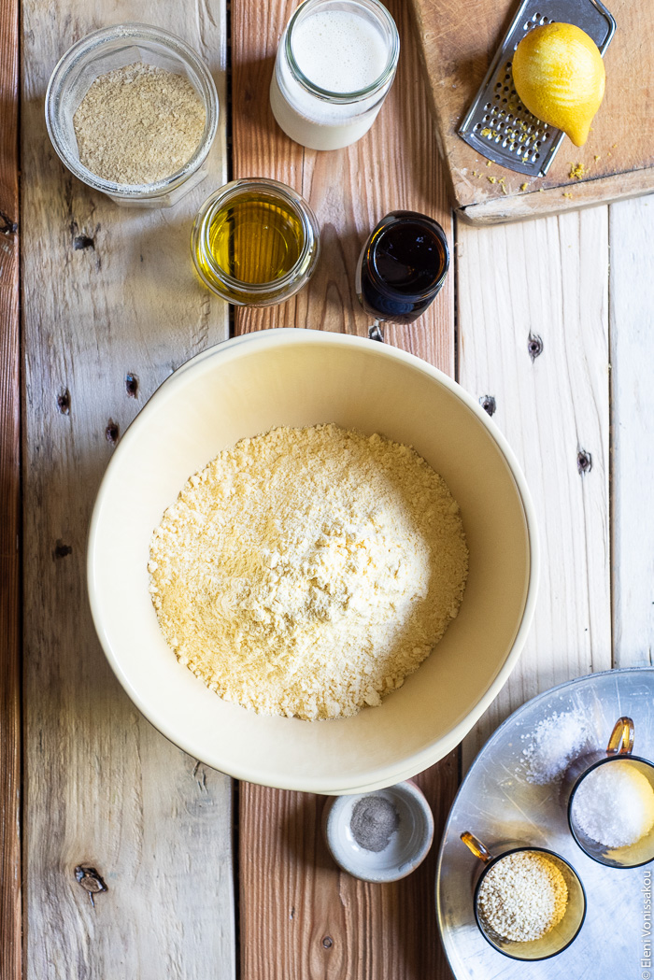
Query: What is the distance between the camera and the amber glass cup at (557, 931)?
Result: Maybe 583 millimetres.
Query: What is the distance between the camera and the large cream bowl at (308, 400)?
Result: Maybe 556 millimetres.
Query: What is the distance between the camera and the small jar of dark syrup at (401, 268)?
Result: Maybe 566 millimetres.
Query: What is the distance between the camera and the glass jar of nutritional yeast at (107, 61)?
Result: Maybe 577 millimetres.
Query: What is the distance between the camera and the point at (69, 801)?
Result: Maybe 598 millimetres.
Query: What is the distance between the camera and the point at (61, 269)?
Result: Maybe 594 millimetres.
